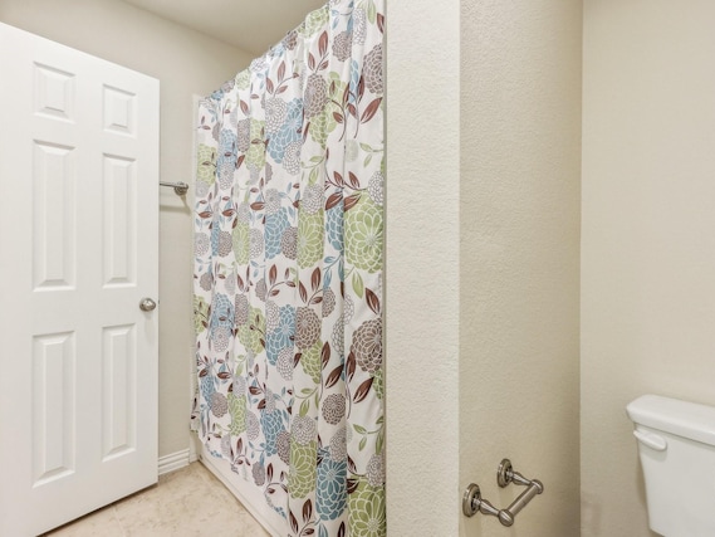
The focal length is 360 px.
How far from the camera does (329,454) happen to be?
1.07 meters

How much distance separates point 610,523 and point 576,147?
1145mm

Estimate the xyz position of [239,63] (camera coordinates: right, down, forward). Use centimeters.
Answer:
(-73, -125, 219)

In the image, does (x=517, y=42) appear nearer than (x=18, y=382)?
Yes

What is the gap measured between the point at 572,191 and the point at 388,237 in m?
0.66

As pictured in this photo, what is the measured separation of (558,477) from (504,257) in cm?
72

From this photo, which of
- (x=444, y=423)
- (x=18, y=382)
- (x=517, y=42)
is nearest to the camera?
(x=444, y=423)

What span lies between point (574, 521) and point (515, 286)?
87cm

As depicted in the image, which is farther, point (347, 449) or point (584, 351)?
point (584, 351)

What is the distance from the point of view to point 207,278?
185 cm

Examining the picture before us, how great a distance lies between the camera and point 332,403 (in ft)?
3.54

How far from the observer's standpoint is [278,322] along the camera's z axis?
1.32 meters

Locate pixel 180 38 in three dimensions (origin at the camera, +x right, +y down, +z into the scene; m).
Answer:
(-0.97, -1.25, 1.93)

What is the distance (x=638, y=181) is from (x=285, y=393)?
1283 millimetres

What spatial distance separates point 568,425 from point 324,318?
2.62ft

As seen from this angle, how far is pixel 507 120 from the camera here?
817mm

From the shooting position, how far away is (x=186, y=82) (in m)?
1.96

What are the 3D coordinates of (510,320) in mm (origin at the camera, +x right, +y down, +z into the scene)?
(344, 117, 840)

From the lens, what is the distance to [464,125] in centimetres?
69

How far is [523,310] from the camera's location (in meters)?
0.89

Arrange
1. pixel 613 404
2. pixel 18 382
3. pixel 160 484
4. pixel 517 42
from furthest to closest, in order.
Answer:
pixel 160 484 → pixel 18 382 → pixel 613 404 → pixel 517 42

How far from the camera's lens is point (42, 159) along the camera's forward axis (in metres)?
1.42
